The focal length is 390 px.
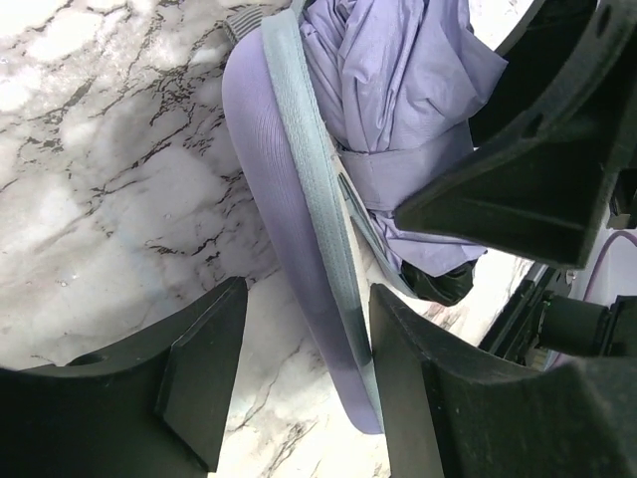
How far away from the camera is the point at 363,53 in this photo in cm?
14.3

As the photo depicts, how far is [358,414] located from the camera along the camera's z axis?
16.8 cm

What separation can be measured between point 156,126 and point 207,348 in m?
0.084

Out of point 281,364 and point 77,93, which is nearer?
point 77,93

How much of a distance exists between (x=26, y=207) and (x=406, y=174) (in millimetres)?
140

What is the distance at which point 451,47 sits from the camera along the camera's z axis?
0.141 meters

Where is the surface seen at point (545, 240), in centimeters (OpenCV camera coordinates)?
(9.1, -0.1, 15.6)

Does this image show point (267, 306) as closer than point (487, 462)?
No

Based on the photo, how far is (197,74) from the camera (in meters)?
0.148

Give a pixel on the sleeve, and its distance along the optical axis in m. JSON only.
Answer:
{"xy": [270, 179], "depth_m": 0.118}

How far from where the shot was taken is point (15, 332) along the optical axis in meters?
0.121

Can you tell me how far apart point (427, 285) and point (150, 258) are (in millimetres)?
137

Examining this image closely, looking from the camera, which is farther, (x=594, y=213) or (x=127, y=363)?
(x=594, y=213)

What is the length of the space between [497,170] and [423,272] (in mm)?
74

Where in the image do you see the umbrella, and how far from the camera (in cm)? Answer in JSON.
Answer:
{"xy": [398, 90], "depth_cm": 15.1}

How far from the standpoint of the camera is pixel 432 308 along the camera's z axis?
0.293m

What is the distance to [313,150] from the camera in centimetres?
11.2

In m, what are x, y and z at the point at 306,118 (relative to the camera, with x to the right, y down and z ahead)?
(-0.004, -0.035, 0.109)

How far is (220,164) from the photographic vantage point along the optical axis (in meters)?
0.160
